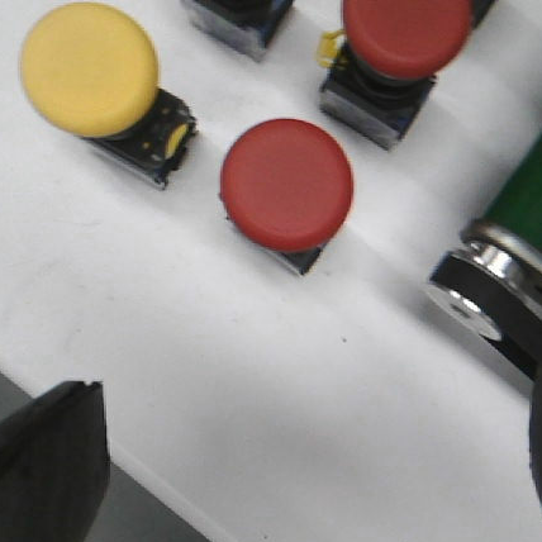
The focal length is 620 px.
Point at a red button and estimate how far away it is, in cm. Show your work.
Position in the image: (286, 177)
Opposite edges: (240, 138), (335, 232)
Size in the image = sqrt((335 - 240)**2 + (232 - 138)**2) = 134 px
Actual size ~ 3.8 cm
Distance = focal length * actual size / size in the image = 620 * 3.8 / 134 = 17.6 cm
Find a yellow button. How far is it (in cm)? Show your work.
Position in the image: (90, 66)
Opposite edges: (20, 70), (157, 70)
Size in the image = 157 - 20 = 137 px
Actual size ~ 3.7 cm
Distance = focal length * actual size / size in the image = 620 * 3.7 / 137 = 16.7 cm
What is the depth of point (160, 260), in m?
0.245
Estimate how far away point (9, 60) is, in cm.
24.9
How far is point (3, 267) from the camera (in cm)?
24.2
